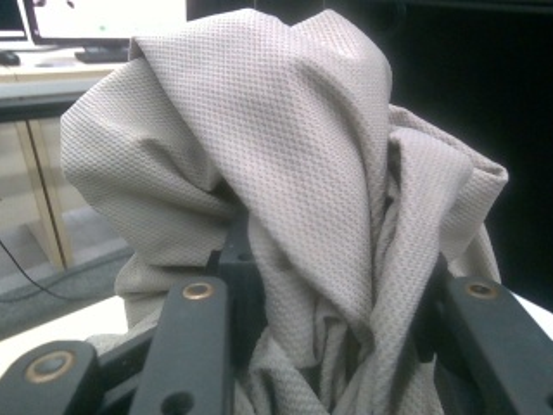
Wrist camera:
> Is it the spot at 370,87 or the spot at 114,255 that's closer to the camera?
The nearer to the camera, of the spot at 370,87 and the spot at 114,255, is the spot at 370,87.
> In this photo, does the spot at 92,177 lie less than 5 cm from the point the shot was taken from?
no
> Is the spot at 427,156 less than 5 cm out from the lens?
no
